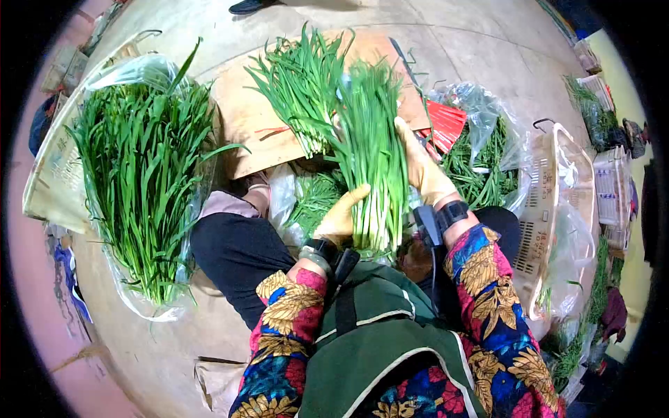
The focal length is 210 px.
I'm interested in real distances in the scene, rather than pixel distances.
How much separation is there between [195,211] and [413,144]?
1.395ft

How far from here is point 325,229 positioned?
15.97 inches

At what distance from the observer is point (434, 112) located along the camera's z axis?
0.530 metres

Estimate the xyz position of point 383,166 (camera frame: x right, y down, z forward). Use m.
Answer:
(0.094, -0.089, 0.386)

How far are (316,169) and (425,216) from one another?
0.474 m

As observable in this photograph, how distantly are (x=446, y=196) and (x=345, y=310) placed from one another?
0.832ft

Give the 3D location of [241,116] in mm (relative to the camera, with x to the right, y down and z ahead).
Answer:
(-266, -284, 532)

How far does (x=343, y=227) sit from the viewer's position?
409 mm

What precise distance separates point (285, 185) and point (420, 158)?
0.419 metres

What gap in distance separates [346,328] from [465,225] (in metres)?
0.247

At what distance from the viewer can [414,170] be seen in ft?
1.197

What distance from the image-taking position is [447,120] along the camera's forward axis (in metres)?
0.519

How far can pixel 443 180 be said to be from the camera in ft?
1.072

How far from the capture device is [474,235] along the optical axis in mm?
273

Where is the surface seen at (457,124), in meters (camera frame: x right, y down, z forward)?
(0.364, -0.263, 0.512)

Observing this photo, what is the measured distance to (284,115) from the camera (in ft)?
1.680

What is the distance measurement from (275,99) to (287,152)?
0.524 ft

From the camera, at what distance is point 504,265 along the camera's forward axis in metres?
0.235
